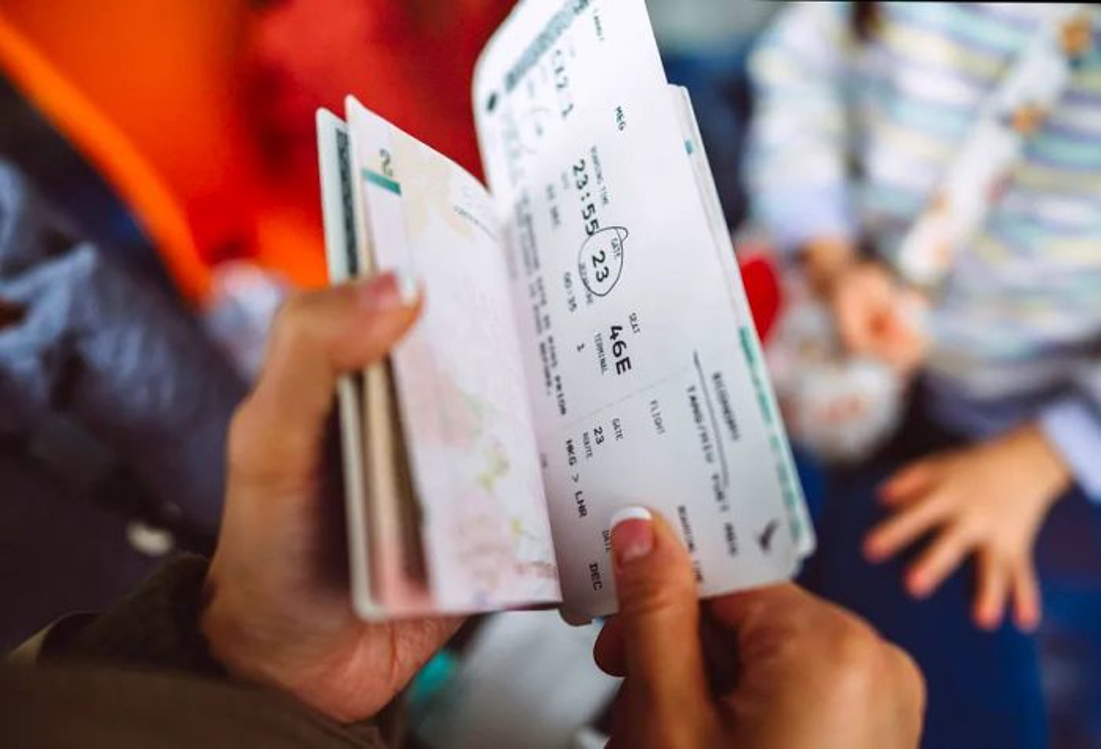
longest dimension the passport page at x=455, y=378
In centimetres, please. Round it. Leave out the unit. -> 12
What's the depth of the passport page at x=455, y=378 in this frame? In centimetres, please. Round it. Leave out the unit. -> 22
